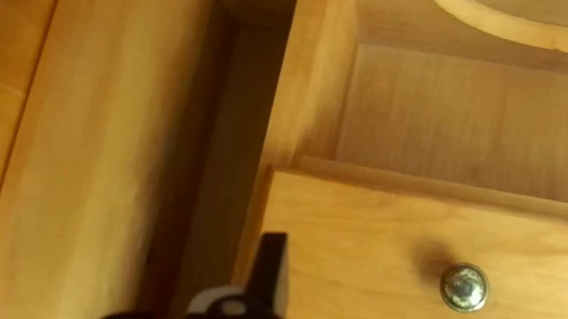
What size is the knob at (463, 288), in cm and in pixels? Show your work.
Real span ≈ 2.1 cm
Endpoints: (463, 263), (463, 312)
Apparent span = 312 - 263 = 49 px
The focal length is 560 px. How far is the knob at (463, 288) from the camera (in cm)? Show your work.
Distance from the camera = focal length * real span / apparent span = 560 * 2.1 / 49 = 24.0 cm
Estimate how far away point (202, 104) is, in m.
0.416
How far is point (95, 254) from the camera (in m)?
0.314
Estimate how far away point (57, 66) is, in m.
0.261
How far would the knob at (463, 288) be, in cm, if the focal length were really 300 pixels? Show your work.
Distance from the camera = focal length * real span / apparent span = 300 * 2.1 / 49 = 12.9 cm
